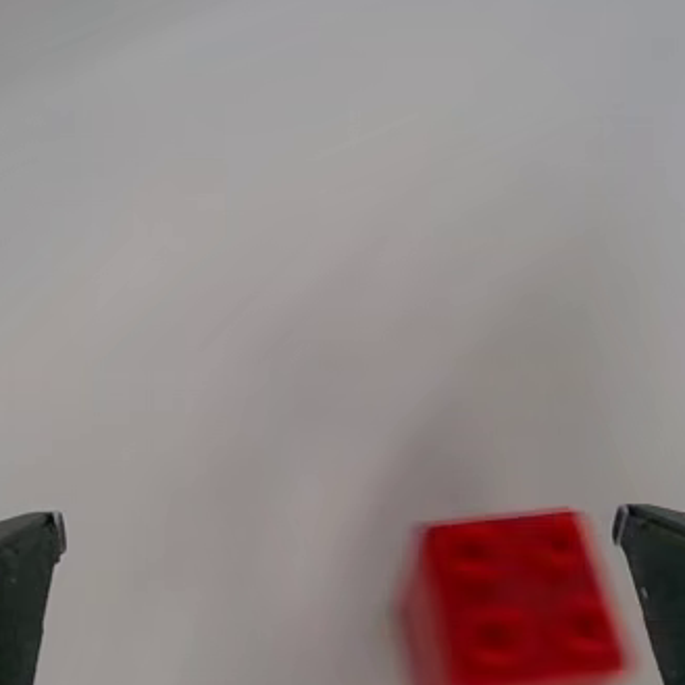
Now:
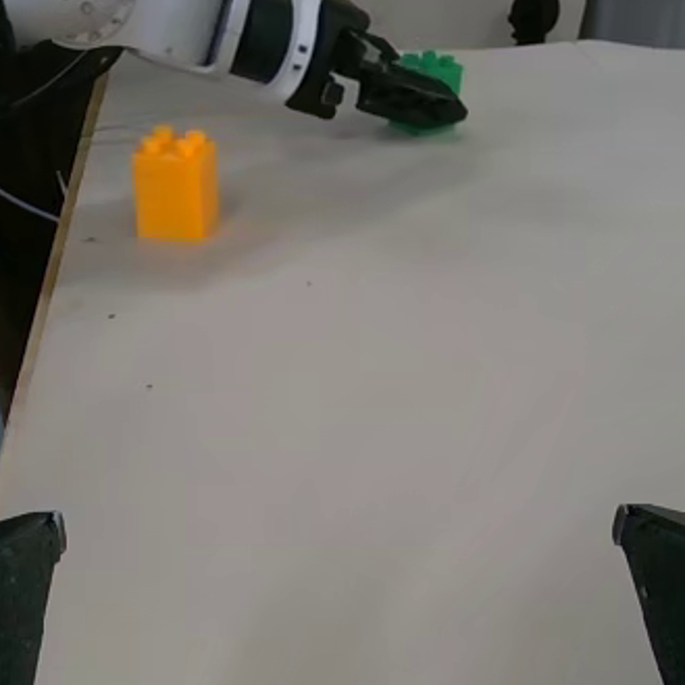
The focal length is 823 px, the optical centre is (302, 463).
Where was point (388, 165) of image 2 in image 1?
out of view
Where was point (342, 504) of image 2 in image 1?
[106, 212]
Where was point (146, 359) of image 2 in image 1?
out of view
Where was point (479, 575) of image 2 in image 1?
[224, 272]
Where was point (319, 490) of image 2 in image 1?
[86, 199]
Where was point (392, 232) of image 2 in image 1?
out of view
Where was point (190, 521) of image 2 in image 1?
out of view
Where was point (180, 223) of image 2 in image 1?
out of view
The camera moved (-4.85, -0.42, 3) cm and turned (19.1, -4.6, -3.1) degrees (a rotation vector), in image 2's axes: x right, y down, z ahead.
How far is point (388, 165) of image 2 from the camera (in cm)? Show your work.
Match in image 1: out of view, so can't triangulate
Depth by eye ≈ 45.7 cm
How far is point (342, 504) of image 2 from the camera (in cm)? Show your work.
Match in image 1: (106, 212)
Lens distortion: small
Corrected for the turn = (106, 212) rotated by (-19.1, 4.6, 3.1) degrees = (188, 488)
Disparity in x = 188 − 342 = -154 px
Pixels from centre = 188 − 302 = -114 px
Depth = (focal length × move right − pixels from centre × move ahead) / disparity = (823 × (-4.85) − (-114) × 3) / (-154) = (-3991.55 − (-342)) / (-154) = -3649.55 / (-154) = 23.7 cm
